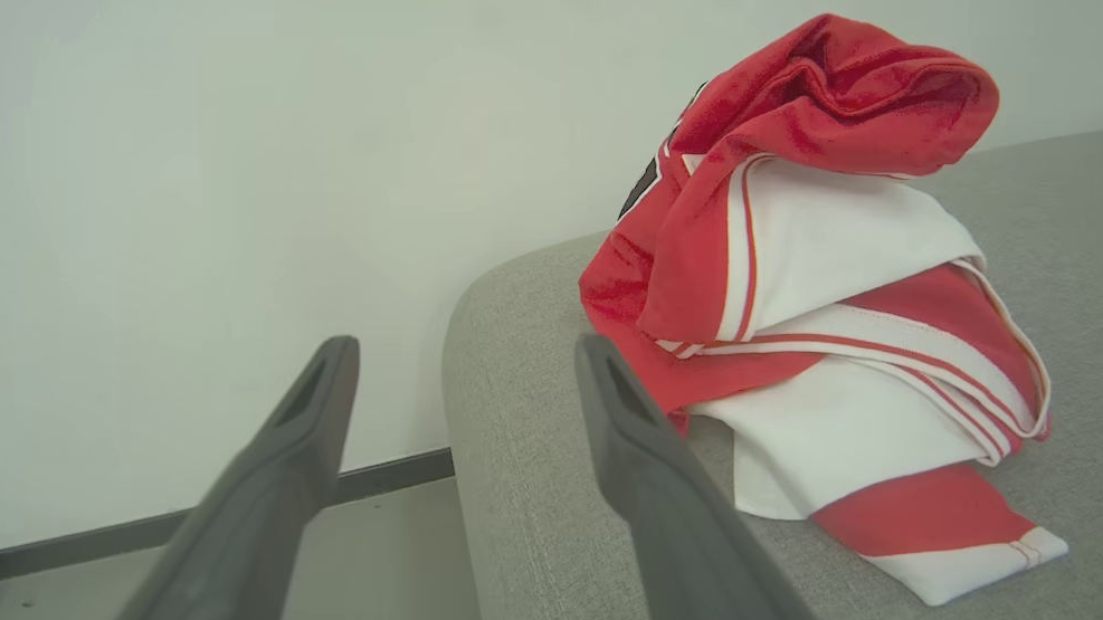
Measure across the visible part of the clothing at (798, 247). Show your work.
Real size ≈ 21.6 cm
Opposite edges: (763, 49), (852, 548)
Apparent size = sqrt((852 - 763)^2 + (548 - 49)^2) = 507 px
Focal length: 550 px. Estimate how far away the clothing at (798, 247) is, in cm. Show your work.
Depth = focal length * real size / apparent size = 550 * 21.6 / 507 = 23.4 cm
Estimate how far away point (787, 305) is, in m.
0.241
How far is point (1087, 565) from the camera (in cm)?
18.5
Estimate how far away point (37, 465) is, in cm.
64.0
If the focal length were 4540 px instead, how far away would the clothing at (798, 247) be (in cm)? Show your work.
Depth = focal length * real size / apparent size = 4540 * 21.6 / 507 = 193.4 cm
